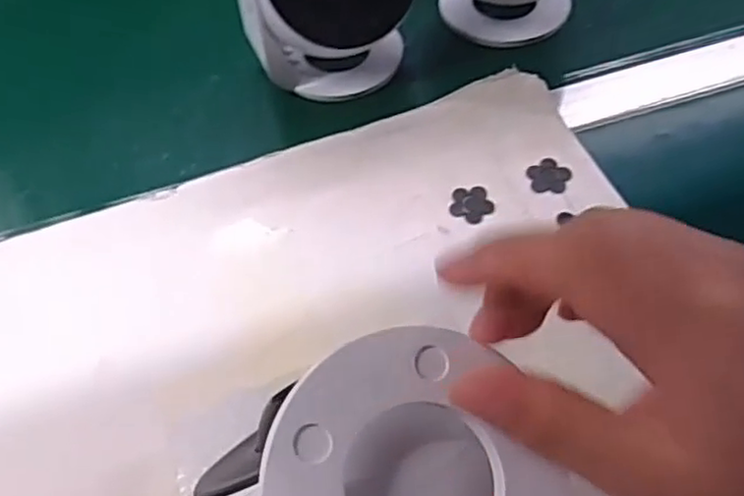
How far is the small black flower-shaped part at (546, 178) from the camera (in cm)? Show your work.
Edge pixels: (525, 175), (572, 175)
True size: about 2.9 cm
Size in pixels = 572 - 525 = 47 px
Focal length: about 680 px
Depth = focal length * true size / size in pixels = 680 * 2.9 / 47 = 42.0 cm
